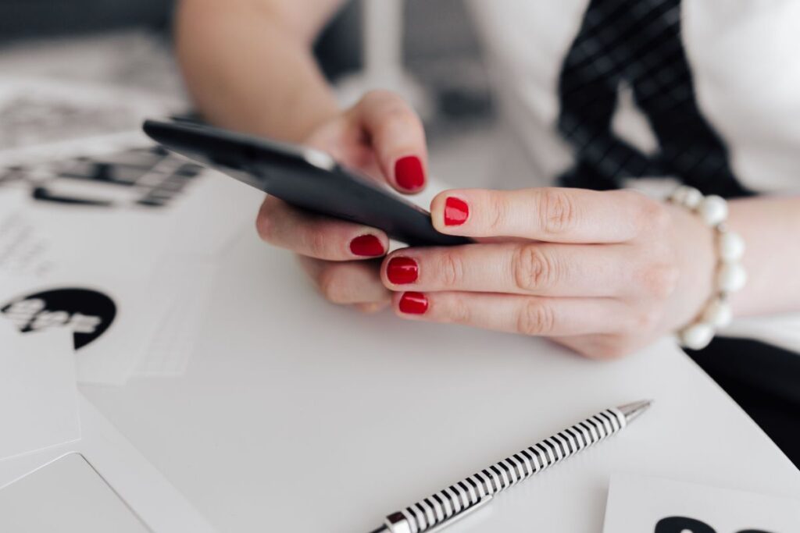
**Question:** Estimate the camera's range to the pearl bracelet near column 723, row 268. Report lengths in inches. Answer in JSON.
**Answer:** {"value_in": 15.5}

